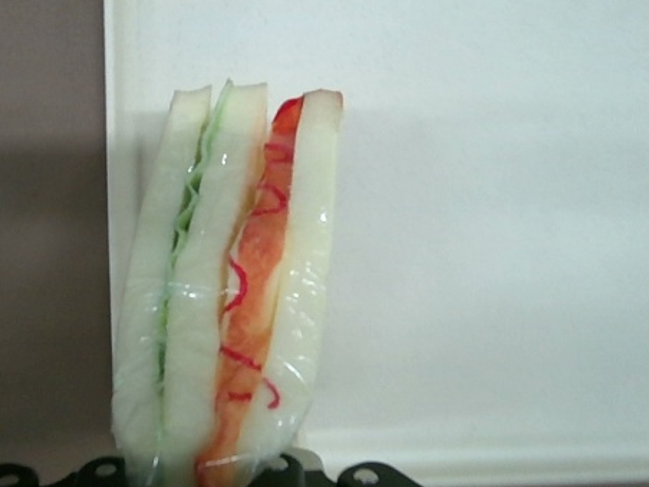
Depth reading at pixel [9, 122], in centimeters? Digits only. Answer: 21.2
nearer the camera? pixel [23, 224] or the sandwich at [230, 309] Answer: sandwich at [230, 309]
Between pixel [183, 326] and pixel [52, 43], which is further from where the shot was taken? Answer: pixel [52, 43]
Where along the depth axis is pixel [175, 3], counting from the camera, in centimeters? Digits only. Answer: 20.7
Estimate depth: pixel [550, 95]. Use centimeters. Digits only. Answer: 24.3
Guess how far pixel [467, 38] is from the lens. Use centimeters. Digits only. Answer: 23.0
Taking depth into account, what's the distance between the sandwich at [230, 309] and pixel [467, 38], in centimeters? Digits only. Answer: 16.6
